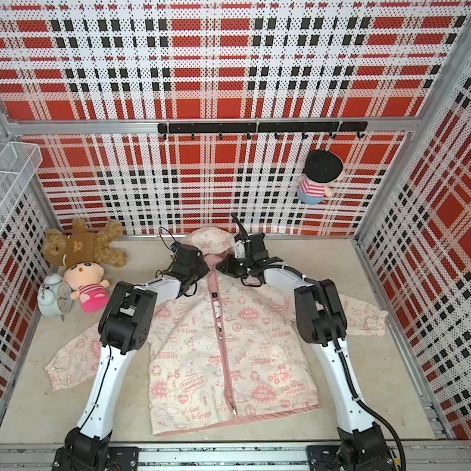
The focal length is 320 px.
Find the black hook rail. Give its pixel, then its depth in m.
(359, 127), 0.907 m
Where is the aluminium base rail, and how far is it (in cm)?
(27, 469), 77.1 cm
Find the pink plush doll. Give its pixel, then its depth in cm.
(88, 282), 101.1 cm
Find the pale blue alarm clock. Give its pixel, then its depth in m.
(54, 297), 0.932 m
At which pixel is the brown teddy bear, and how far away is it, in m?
(60, 248), 1.075 m
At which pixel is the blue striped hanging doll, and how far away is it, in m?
(322, 167), 0.940 m
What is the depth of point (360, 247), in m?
1.247
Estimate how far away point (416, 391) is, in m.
0.880
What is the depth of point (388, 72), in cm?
82.4
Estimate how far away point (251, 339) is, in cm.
95.1
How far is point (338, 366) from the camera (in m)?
0.677
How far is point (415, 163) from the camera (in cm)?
96.6
